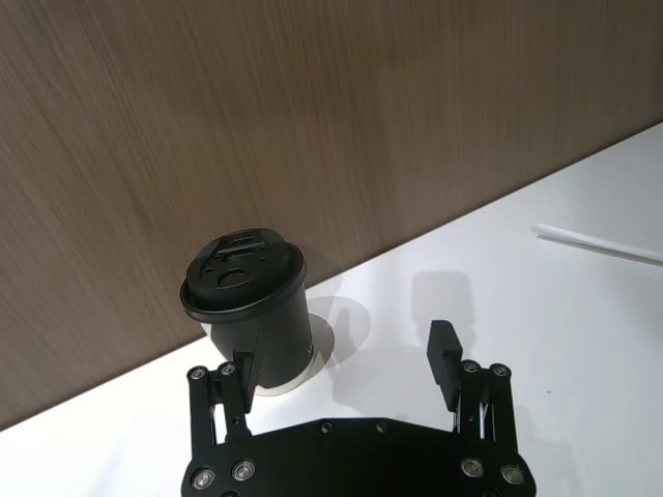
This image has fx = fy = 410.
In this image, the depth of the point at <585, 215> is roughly 17.0 in.
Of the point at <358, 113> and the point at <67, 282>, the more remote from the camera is the point at <358, 113>.
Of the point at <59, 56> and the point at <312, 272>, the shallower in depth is the point at <59, 56>.
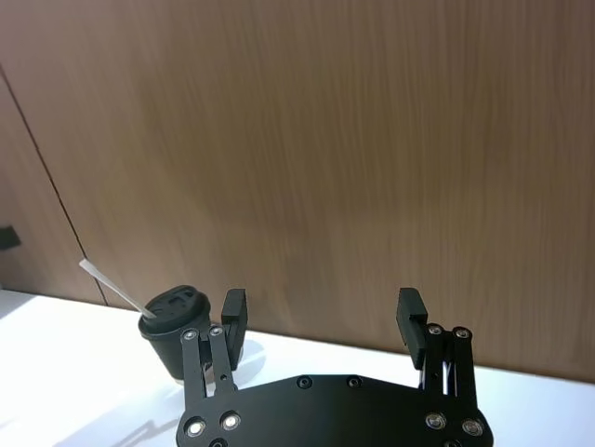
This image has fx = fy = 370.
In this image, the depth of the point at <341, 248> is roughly 16.7 in.
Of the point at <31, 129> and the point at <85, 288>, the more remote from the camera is the point at <85, 288>.
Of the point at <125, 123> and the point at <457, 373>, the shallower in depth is the point at <457, 373>.
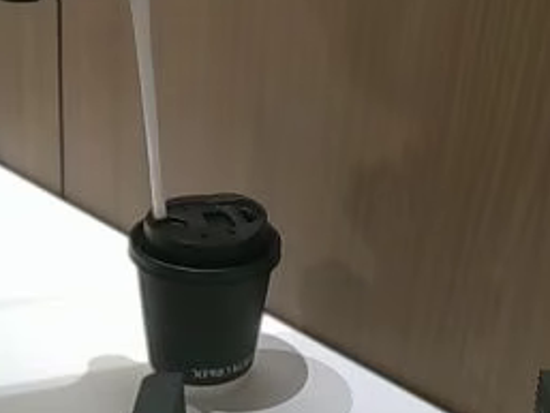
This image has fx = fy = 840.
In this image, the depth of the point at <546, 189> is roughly 17.0 in.
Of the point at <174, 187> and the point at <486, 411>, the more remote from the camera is the point at <174, 187>.
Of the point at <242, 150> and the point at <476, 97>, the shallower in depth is the point at <476, 97>.
